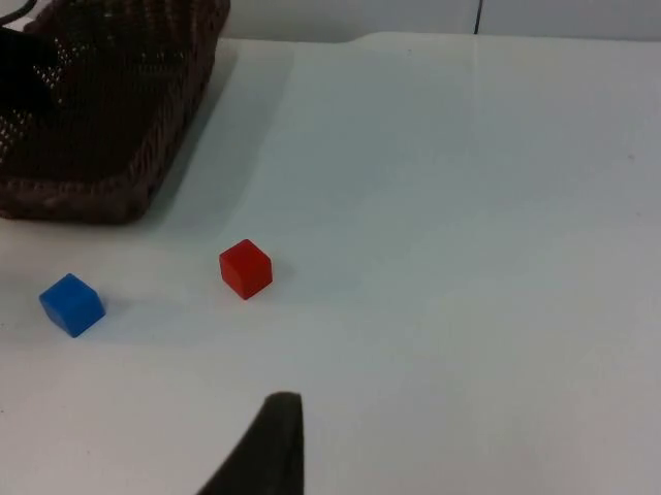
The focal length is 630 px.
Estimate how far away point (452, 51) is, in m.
0.721
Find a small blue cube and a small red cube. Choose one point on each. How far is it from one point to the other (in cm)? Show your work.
Small blue cube: pixel (72, 303), depth ≈ 45.8 cm
Small red cube: pixel (245, 268), depth ≈ 47.6 cm
Offset across the image ≈ 12.4 cm
Depth offset = 47.6 - 45.8 = 1.8 cm
Distance = √(offset across the image² + depth offset²) = √(12.4² + 1.8²) = 12.5 cm
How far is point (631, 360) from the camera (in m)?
0.452
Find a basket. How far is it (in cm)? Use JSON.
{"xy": [103, 124], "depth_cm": 63.4}
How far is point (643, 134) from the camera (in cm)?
61.8
